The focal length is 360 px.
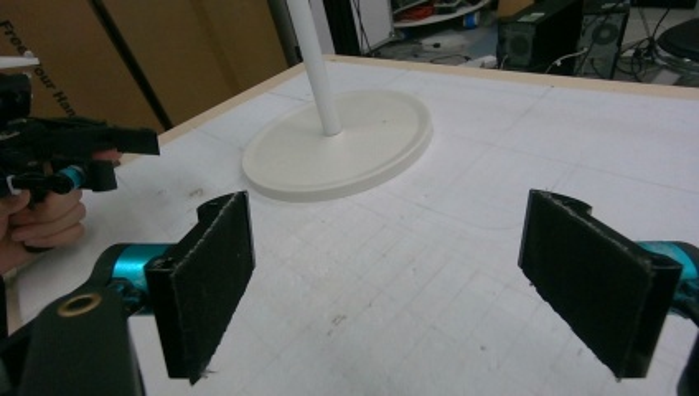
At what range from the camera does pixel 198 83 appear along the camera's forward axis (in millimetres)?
1859

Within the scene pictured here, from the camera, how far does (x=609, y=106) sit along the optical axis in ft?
1.055

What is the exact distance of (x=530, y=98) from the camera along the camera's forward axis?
368 mm

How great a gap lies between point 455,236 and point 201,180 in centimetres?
28.7

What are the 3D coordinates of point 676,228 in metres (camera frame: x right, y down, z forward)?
(0.191, 0.018, 0.207)

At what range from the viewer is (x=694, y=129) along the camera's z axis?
0.883 feet

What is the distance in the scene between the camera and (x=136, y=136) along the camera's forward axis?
1.055 ft

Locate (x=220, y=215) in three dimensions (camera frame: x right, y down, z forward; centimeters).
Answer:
(-3.1, 0.4, 8.5)

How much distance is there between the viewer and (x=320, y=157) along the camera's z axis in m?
0.355

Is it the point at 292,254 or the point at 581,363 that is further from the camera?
the point at 292,254

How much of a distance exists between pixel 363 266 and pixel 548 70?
165.3 centimetres

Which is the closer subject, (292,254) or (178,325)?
(178,325)

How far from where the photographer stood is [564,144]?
0.967 ft

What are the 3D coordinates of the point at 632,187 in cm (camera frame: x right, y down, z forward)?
(19.2, -0.7, 24.1)

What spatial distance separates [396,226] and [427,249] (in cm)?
3.4

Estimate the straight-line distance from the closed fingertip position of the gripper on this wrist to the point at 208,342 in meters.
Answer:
0.058

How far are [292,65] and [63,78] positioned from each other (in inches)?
45.20

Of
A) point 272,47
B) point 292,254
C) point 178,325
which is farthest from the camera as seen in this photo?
point 272,47

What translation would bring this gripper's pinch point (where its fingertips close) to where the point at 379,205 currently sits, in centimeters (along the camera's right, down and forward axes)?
(1.6, 0.0, 18.1)

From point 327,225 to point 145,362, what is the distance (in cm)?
15.3

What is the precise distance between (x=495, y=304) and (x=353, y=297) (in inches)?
3.30

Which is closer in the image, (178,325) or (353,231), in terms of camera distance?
(178,325)

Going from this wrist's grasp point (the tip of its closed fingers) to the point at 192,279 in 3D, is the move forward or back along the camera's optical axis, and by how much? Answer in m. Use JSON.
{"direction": "back", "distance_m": 0.041}

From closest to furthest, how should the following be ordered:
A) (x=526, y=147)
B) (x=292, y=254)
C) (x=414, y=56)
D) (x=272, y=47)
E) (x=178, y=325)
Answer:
1. (x=178, y=325)
2. (x=292, y=254)
3. (x=526, y=147)
4. (x=272, y=47)
5. (x=414, y=56)

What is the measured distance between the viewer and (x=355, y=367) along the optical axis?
19.3 centimetres

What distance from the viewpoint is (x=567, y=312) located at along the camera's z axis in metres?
0.080

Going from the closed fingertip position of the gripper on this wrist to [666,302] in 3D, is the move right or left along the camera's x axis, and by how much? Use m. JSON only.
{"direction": "right", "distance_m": 0.044}
